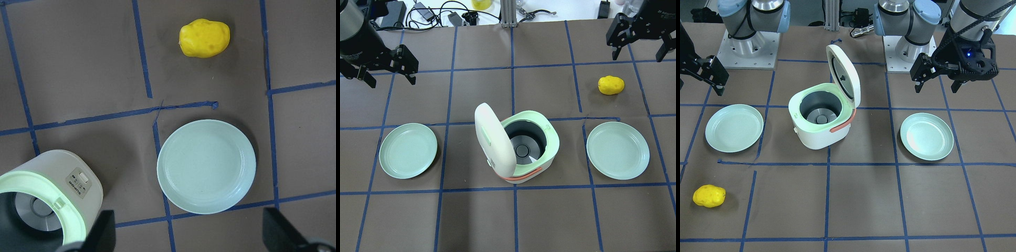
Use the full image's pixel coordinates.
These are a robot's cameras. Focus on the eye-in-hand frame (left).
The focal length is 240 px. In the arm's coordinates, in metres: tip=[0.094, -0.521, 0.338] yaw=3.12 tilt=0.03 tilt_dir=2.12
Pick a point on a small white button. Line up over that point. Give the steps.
Small white button: pixel (83, 177)
Spot straight below the gripper: (172, 136)
Gap right in the picture ≈ -0.160 m
Gap up in the picture ≈ -0.059 m
Picture right, in the arm's axes = (cos(yaw), sin(yaw)) = (cos(3.12), sin(3.12)) = (-1.000, 0.022)
Picture up, in the arm's axes = (-sin(yaw), cos(yaw)) = (-0.022, -1.000)
Move = gap right · picture right + gap up · picture up = -0.160 · (-1.000, 0.022) + (-0.059) · (-0.022, -1.000) = (0.161, 0.055) m
Target = tip + move = (0.094, -0.521) + (0.161, 0.055) = (0.255, -0.466) m
Distance to move = √(0.161² + 0.055²) = 0.170 m
Already lined up (within 0.02 m)? 0.170 ≥ 0.02, so no
